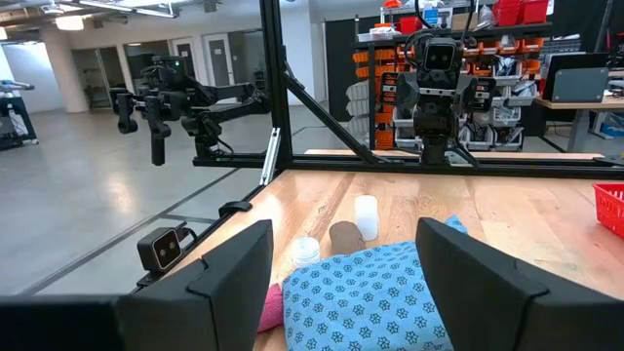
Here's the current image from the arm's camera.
The Euclidean distance from the surface at (500, 173) to the surface at (479, 306) measures 27.1 in.
Seen from the camera, the surface at (534, 141) lies at a depth of 133.2 in.
Between the surface at (479, 306) and the surface at (500, 173), the one lying at greater depth is the surface at (500, 173).
A string stretched from the surface at (391, 62) to the surface at (301, 182) would measure 80.2 in.
